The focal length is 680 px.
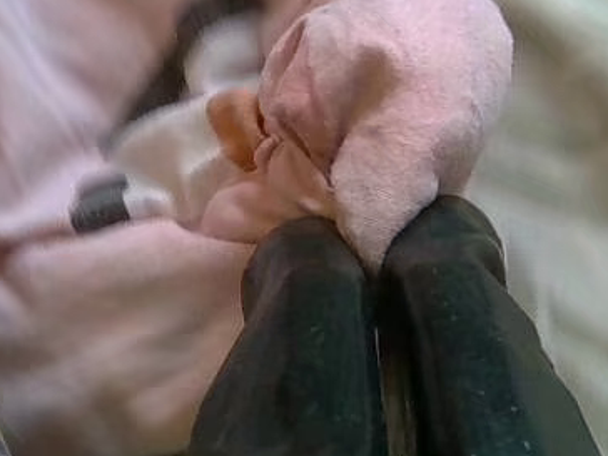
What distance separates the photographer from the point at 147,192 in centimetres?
12.3

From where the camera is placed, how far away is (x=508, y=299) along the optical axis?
0.225ft

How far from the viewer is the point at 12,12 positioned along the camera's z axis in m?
0.133

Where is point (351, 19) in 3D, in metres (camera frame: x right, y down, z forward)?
(0.006, -0.029, 0.091)

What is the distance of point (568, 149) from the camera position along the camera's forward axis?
0.446 feet

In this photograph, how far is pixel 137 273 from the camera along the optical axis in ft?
0.379

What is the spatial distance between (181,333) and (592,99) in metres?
0.097

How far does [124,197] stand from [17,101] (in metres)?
0.029

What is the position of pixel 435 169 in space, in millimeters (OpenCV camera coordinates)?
(16, -7, 83)

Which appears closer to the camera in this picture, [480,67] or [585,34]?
[480,67]

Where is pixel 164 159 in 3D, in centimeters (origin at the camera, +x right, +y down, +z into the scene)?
(-2.6, -1.3, 12.5)

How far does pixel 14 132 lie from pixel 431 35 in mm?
82

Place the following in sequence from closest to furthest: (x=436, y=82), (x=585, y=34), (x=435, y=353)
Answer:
1. (x=435, y=353)
2. (x=436, y=82)
3. (x=585, y=34)

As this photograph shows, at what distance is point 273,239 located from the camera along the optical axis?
0.276ft

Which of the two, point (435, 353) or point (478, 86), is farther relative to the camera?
point (478, 86)

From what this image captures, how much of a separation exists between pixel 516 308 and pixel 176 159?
0.075 m

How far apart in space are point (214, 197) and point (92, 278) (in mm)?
25

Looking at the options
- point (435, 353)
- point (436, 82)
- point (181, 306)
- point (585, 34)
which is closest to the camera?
point (435, 353)

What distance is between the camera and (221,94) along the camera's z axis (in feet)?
0.410

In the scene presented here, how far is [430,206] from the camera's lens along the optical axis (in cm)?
8.5

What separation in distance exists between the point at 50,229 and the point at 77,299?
14 millimetres

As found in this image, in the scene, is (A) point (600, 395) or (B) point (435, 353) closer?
(B) point (435, 353)

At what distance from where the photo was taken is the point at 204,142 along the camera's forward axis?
0.122 m
